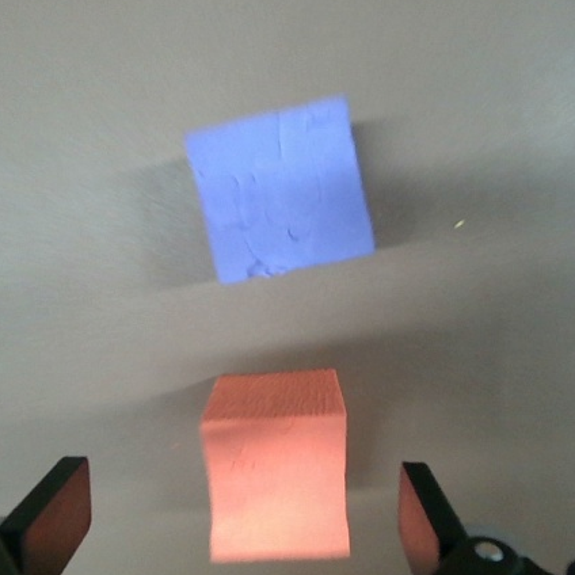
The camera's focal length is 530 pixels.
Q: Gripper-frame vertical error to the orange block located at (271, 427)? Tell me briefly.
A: Target offset 0.6 centimetres up.
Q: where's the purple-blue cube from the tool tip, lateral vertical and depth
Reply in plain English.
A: To get to the purple-blue cube: 1.0 centimetres right, 10.1 centimetres up and 3.9 centimetres forward.
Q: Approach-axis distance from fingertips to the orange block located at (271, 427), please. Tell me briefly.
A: Around 4.1 centimetres to go.
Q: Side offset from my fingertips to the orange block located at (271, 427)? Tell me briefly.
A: 0.8 centimetres right, approximately.
